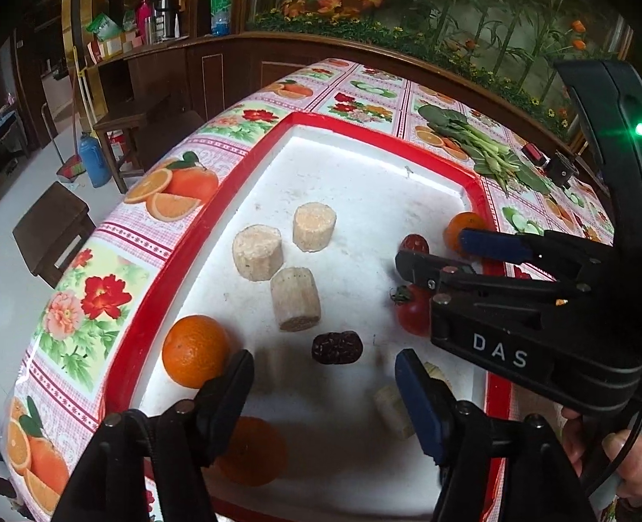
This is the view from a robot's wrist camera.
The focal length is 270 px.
The estimated depth of the spot at <309, 489> from the camera is 0.10 metres.
The vector from the darker date at <337, 347> to the spot at <336, 137> has a length of 0.21 metres.
The range from the camera to the darker date at <337, 347> is 0.13 metres.
As far as I can tell, the spot at <239, 425> is 0.09 metres from the camera.
In camera coordinates, the spot at <350, 469> has a depth of 0.10 metres.
In this image, the depth of the spot at <306, 412> is roughly 0.12 metres.
In terms of distance to the camera, between the spot at <169, 93> and the spot at <336, 137> the larger belongs to the spot at <169, 93>.
A straight line from the spot at <169, 93> to the spot at <306, 412> would be 1.48 metres long.
